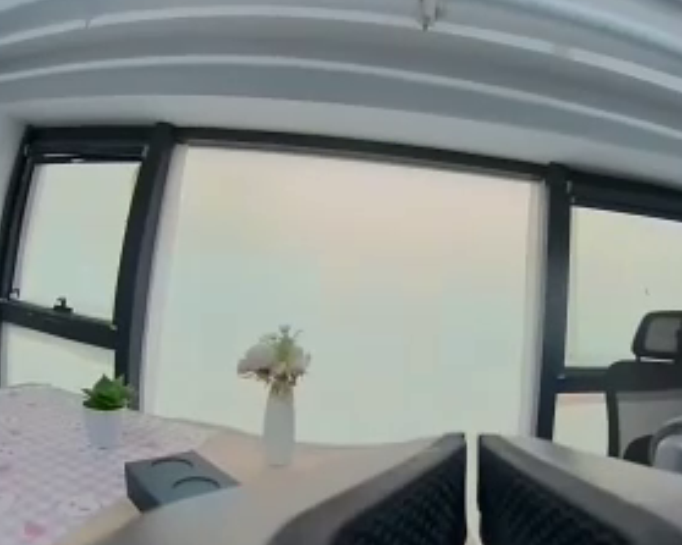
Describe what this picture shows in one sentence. A gripper's dark, textured jaws point toward a table holding a white vase of flowers, a small potted plant and a dark box-like object, with large black-framed windows behind and an office chair to the right.
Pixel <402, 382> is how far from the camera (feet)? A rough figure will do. 5
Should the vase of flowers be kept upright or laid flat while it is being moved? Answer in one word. Upright
